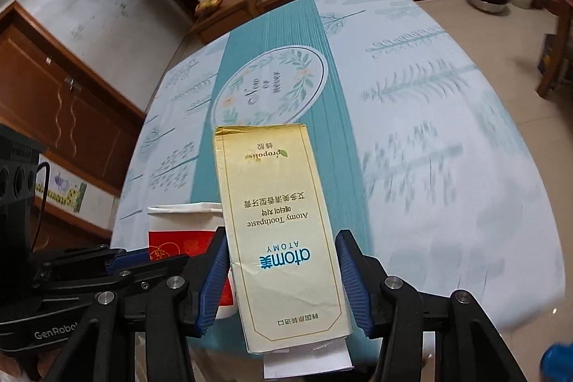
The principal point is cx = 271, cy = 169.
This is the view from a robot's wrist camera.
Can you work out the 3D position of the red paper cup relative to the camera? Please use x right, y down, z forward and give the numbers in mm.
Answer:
-70, 35, 151
